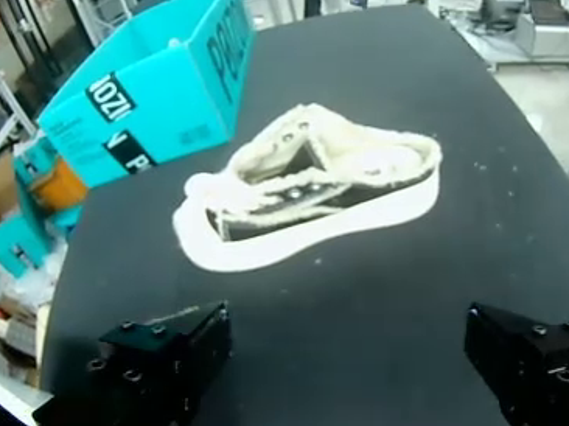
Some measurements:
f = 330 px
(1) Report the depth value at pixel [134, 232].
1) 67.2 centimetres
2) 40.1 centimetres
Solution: 2
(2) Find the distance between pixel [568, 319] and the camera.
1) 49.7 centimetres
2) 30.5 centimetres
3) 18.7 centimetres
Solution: 3
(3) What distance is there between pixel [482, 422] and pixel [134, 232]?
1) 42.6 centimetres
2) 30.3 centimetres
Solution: 1
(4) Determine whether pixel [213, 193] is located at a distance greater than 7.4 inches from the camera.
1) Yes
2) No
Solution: 1
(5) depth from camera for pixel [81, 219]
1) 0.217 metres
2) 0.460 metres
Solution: 2
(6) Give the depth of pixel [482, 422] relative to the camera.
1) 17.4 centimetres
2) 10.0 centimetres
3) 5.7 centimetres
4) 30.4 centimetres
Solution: 1
